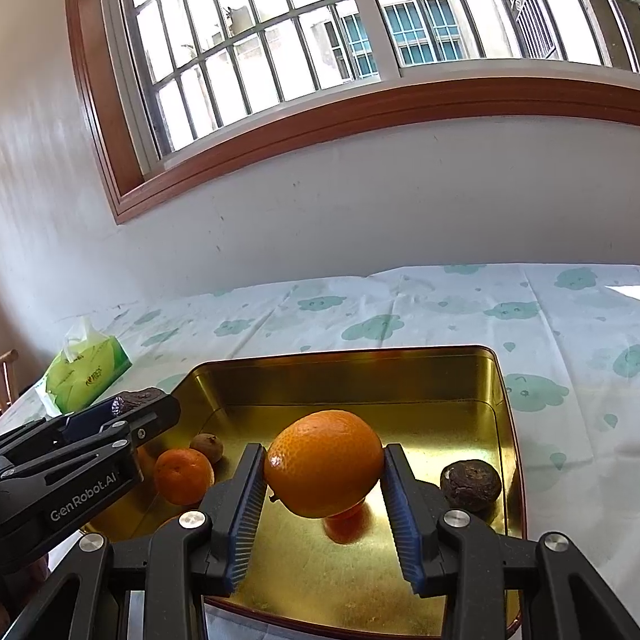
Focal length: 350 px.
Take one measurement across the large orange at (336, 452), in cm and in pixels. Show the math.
Physical size: about 3.7 cm
Opposite edges: (282, 503), (367, 424)
Apparent size = sqrt((367 - 282)^2 + (503 - 424)^2) = 116 px
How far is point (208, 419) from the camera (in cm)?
29.2
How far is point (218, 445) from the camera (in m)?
0.24
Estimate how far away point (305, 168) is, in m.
0.56
